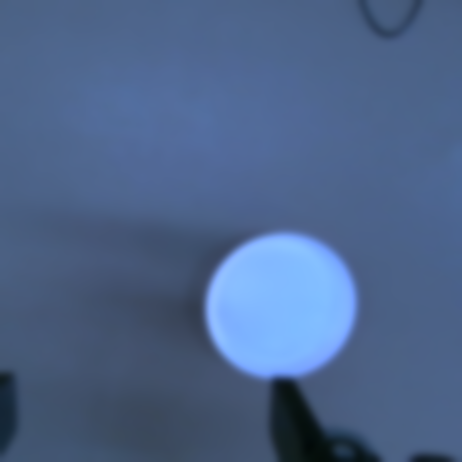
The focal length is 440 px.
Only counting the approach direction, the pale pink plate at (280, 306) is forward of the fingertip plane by 0.378 m.
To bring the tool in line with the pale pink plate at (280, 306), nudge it right.
